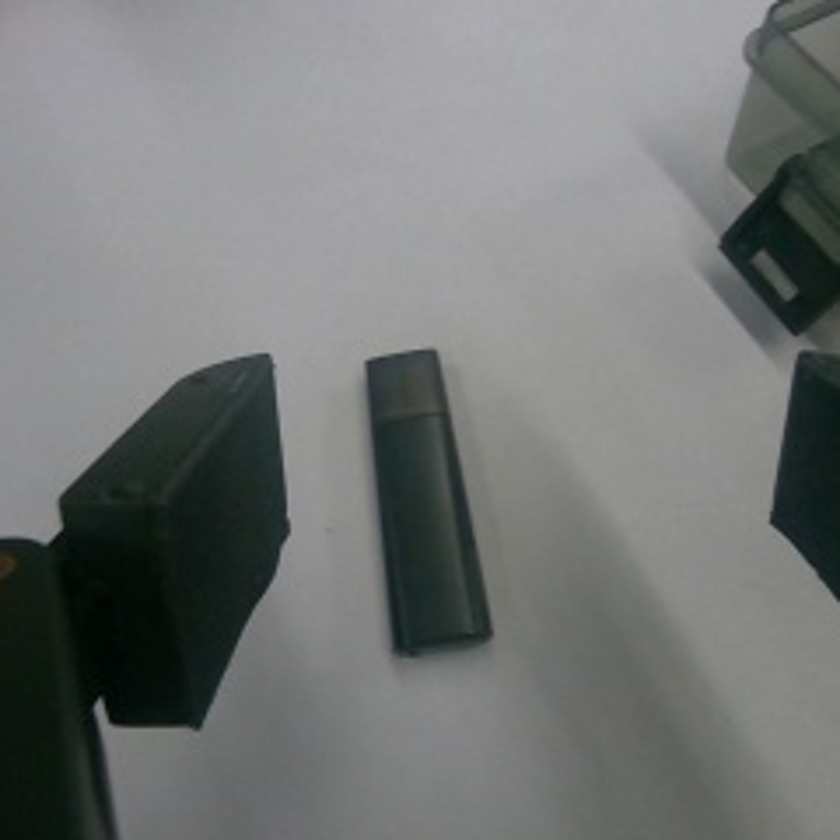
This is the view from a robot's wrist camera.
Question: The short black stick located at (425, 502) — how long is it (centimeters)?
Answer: Estimated 6.0 cm.

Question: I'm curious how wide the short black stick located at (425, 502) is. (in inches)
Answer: My estimate is 0.6 in.

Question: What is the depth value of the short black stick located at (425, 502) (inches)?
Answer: I'd say 5.8 in.

